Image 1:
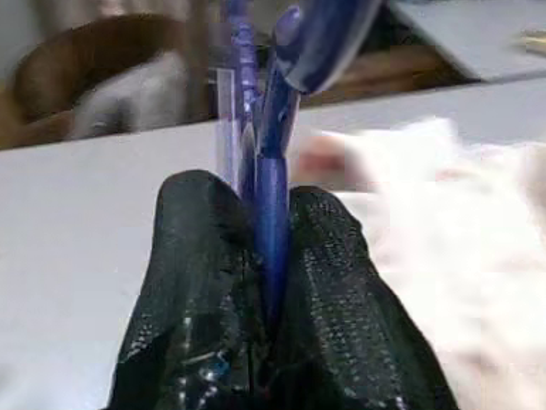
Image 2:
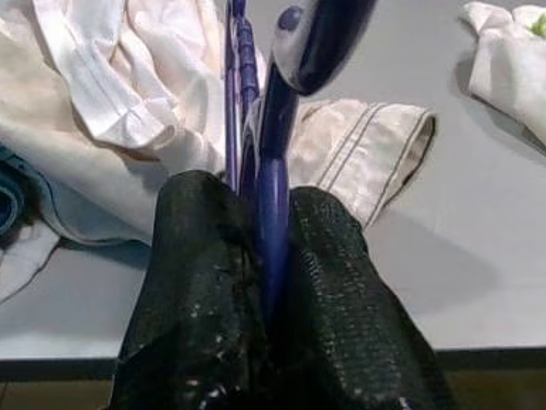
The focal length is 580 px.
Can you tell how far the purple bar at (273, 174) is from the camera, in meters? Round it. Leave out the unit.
0.08

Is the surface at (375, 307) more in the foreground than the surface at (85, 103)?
Yes

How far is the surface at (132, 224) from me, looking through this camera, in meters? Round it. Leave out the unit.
0.27

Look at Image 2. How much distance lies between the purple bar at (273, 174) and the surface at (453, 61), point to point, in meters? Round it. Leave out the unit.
0.57

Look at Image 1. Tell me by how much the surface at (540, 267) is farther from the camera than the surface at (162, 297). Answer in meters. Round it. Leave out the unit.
0.29

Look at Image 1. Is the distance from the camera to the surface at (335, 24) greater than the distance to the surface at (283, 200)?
No

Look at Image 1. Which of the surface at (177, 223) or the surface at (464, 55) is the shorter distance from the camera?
surface at (177, 223)

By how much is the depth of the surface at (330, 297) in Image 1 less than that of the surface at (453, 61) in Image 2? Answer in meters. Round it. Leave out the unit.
0.54

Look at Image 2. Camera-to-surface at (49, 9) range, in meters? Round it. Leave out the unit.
0.33

